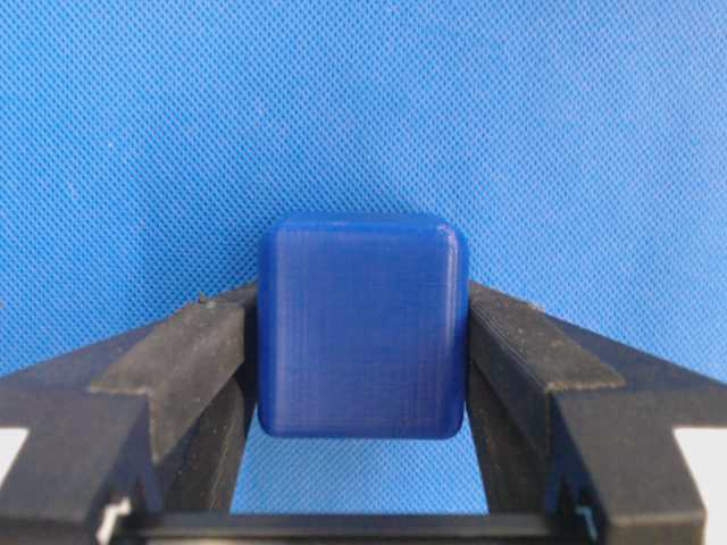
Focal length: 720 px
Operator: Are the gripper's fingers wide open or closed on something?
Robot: Closed on something
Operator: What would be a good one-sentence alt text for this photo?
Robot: A dark gripper holds a blue block above a textured blue surface.
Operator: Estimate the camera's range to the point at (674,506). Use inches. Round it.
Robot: From the viewpoint of this photo, the point at (674,506) is 3 inches away.
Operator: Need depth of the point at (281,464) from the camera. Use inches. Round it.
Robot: From the lens, the point at (281,464) is about 7 inches away.
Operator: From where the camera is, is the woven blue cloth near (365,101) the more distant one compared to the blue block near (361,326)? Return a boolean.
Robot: True
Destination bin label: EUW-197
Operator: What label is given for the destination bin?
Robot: EUW-197
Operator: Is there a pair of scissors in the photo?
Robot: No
